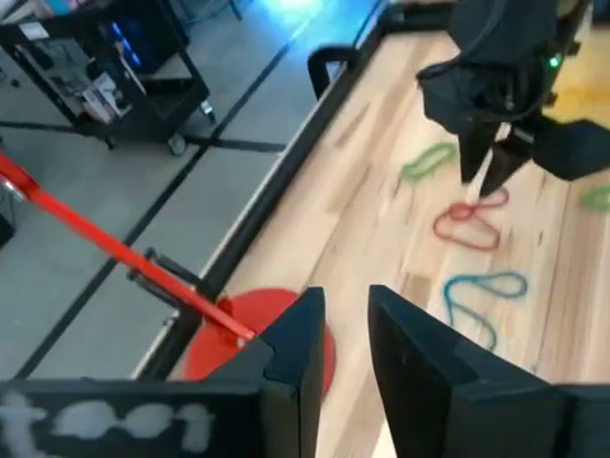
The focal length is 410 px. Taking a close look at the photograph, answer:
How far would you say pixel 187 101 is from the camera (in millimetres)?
2267

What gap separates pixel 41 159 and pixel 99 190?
2.767 feet

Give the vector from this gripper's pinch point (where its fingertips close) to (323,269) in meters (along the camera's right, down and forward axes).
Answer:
(0.009, 0.024, 0.347)

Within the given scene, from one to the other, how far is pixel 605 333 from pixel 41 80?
9.210 feet

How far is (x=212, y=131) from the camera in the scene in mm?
2358

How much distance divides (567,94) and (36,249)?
2449mm

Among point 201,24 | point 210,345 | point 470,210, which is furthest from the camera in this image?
point 201,24

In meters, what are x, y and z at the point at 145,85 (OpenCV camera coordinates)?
(-0.990, -0.888, 2.571)

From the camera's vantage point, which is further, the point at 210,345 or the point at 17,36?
the point at 17,36

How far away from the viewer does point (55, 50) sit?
2265 millimetres

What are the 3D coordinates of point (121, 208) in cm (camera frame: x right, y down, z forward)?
(-96.4, -11.0, 217.5)

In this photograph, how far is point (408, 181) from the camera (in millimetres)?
500

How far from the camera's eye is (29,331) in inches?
71.15

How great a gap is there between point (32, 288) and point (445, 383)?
93.21 inches

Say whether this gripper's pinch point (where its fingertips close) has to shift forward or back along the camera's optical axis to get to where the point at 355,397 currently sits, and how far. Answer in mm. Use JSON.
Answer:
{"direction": "forward", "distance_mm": 248}

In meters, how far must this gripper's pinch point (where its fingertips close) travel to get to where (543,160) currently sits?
0.278

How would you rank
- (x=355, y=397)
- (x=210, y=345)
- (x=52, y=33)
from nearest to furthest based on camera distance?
(x=355, y=397)
(x=210, y=345)
(x=52, y=33)

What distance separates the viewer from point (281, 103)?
231.9 cm

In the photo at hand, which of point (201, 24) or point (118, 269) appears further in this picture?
point (201, 24)

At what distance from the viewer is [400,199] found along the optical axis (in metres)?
0.485

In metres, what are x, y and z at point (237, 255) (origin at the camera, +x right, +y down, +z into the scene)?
(-0.081, 0.031, 0.497)

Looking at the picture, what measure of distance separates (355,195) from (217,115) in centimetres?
213.2

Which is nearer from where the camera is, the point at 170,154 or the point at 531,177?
the point at 531,177

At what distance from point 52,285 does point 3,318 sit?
26.2 cm

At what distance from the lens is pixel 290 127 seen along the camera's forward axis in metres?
2.142

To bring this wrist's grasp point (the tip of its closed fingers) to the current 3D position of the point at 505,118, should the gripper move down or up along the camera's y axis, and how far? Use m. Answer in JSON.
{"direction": "up", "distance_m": 0.108}

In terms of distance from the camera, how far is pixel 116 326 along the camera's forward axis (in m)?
1.658
